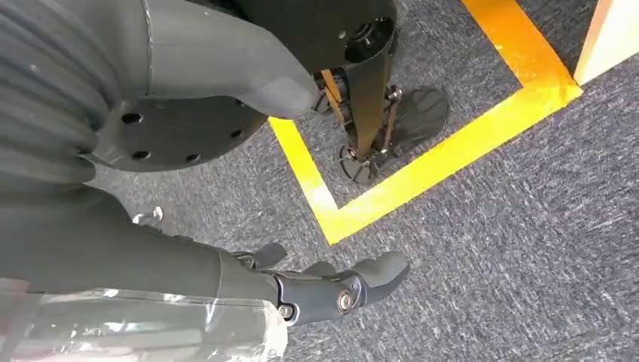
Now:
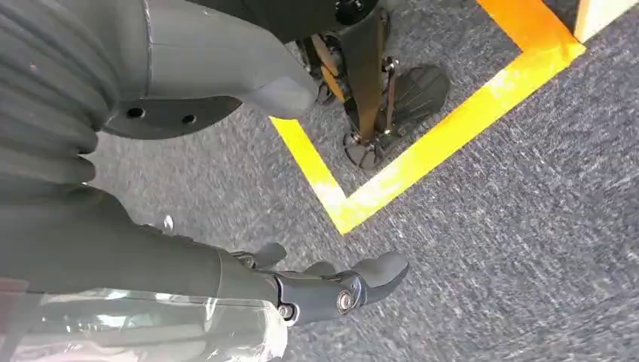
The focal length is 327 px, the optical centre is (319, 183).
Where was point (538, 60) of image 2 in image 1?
[537, 97]
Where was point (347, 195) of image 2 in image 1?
[339, 206]
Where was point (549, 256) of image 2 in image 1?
[528, 287]
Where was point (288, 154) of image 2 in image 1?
[283, 159]
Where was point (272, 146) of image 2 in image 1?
[268, 149]
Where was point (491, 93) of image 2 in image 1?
[488, 124]
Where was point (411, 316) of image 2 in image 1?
[390, 331]
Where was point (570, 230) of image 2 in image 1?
[550, 265]
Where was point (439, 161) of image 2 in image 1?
[432, 184]
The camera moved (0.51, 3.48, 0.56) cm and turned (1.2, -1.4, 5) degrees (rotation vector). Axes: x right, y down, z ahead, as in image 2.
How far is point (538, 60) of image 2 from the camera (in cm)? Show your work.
Match in image 1: (537, 97)
Lens distortion: small
Without the rotation = (537, 97) rotated by (-1.2, 1.4, -5) degrees = (539, 84)
Disparity in y = 84 − 60 = 24 px
Pixels from centre = 84 − 183 = -99 px
Depth = (focal length × move down − pixels from centre × move ahead) ÷ disparity = (327 × 3.48 − (-99) × 0.56) ÷ 24 = (1137.96 − (-55.44)) ÷ 24 = 1193.4 ÷ 24 = 49.7 cm
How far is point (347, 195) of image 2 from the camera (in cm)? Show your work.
Match in image 1: (339, 206)
Lens distortion: small
Without the rotation = (339, 206) rotated by (-1.2, 1.4, -5) degrees = (349, 211)
Disparity in y = 211 − 195 = 16 px
Pixels from centre = 211 − 183 = 28 px
Depth = (focal length × move down − pixels from centre × move ahead) ÷ disparity = (327 × 3.48 − 28 × 0.56) ÷ 16 = (1137.96 − 15.68) ÷ 16 = 1122.28 ÷ 16 = 70.1 cm
